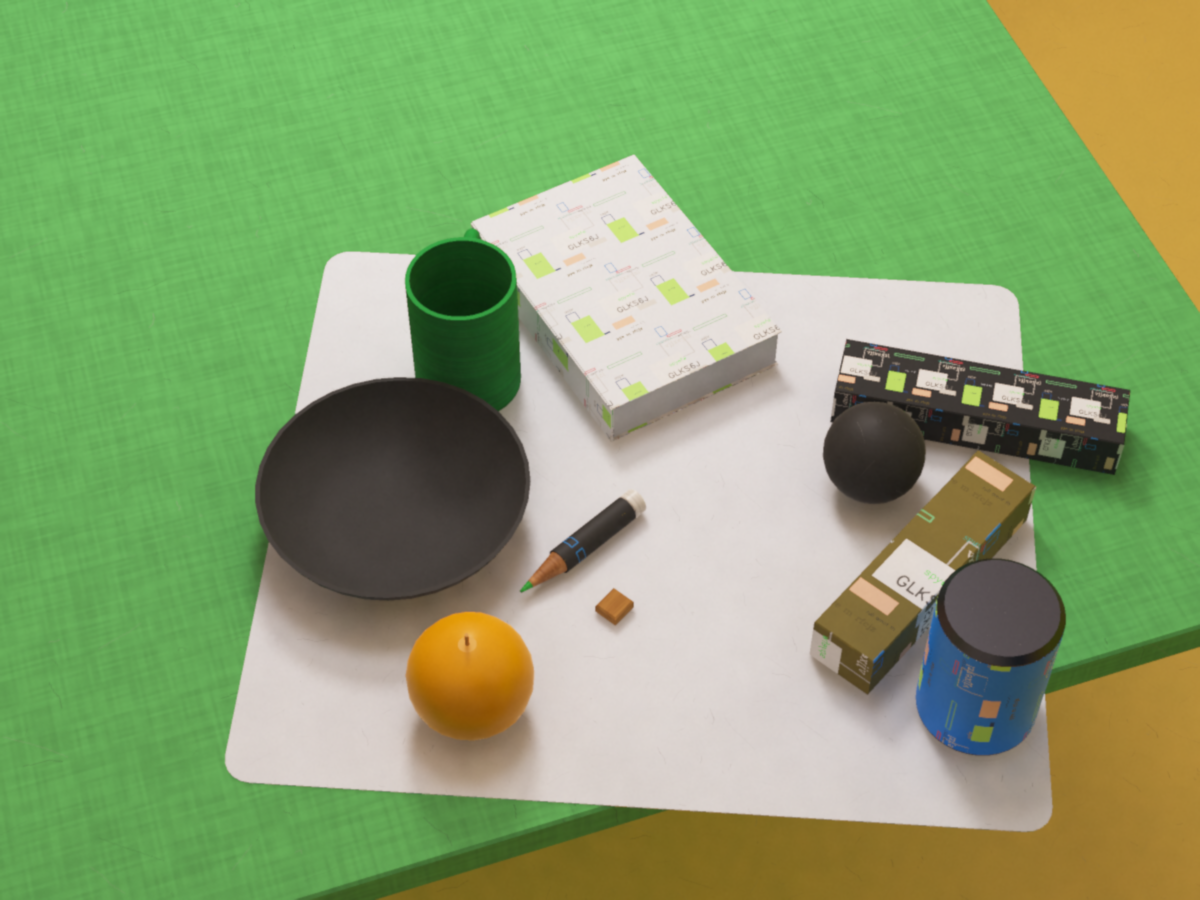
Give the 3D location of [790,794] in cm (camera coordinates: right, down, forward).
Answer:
(11.4, 20.6, 125.2)

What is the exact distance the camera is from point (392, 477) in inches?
54.79

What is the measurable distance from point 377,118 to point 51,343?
0.311 meters

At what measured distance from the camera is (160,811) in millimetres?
1247

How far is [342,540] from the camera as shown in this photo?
1.360m

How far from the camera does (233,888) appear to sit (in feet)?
3.991

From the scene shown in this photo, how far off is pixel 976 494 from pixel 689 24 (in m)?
0.524

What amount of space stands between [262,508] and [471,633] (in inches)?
7.18

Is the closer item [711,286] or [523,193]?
[711,286]

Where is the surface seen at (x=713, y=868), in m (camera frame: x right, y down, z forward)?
(0.107, 0.393, 1.973)

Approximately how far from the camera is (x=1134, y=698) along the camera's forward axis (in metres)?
2.085

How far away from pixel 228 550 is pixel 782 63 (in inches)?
23.75

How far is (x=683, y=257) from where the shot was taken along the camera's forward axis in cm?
147.0

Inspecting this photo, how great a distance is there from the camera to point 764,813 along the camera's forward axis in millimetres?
1245

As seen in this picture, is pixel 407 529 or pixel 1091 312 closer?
pixel 407 529

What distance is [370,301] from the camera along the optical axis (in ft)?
4.896

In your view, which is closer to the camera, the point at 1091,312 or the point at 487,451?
the point at 487,451

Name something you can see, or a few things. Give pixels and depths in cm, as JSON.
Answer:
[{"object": "box", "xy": [919, 570], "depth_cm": 130.5}, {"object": "ball", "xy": [874, 452], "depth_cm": 133.4}]
